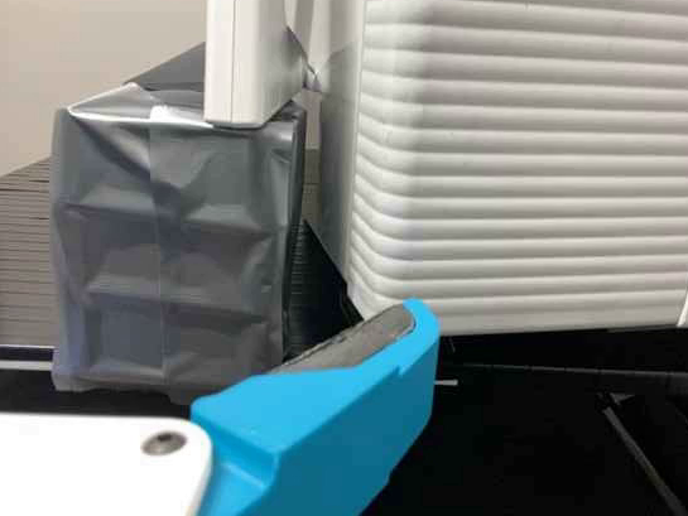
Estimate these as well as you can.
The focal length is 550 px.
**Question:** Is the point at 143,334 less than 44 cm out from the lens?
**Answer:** Yes.

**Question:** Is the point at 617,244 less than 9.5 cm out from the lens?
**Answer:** No.

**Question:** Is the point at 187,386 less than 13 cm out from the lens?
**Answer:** No.

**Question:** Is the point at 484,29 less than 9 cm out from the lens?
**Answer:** No.

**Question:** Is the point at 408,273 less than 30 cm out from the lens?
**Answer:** Yes.

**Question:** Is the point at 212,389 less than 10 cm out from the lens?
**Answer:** No.

